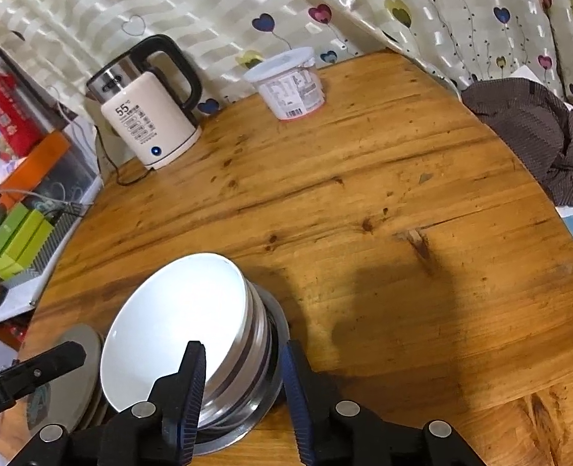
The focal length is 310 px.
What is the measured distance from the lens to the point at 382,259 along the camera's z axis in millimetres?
230

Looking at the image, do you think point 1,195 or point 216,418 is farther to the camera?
point 1,195

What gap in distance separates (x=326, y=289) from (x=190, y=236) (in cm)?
19.7

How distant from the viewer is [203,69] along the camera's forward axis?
585mm

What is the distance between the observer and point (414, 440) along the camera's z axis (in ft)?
0.199

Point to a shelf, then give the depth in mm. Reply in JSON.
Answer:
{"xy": [10, 302], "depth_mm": 567}

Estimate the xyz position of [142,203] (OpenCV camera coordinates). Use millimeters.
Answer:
(-248, -55, 496)

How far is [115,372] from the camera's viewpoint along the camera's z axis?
0.147 m

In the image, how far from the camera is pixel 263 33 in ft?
1.932

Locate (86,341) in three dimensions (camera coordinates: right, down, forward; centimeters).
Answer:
(-20.9, 11.1, 26.2)

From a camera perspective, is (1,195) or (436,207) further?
(1,195)

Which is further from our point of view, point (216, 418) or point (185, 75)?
point (185, 75)

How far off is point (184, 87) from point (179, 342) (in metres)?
0.563

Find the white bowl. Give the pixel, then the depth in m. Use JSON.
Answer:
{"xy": [171, 325], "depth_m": 0.169}

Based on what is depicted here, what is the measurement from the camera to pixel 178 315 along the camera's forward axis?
17.1 centimetres

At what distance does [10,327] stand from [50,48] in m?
1.029

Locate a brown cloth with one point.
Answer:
(544, 138)

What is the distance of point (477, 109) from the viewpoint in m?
0.570

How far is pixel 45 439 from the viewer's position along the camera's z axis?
4.4 centimetres

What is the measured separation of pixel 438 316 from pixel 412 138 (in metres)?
0.211
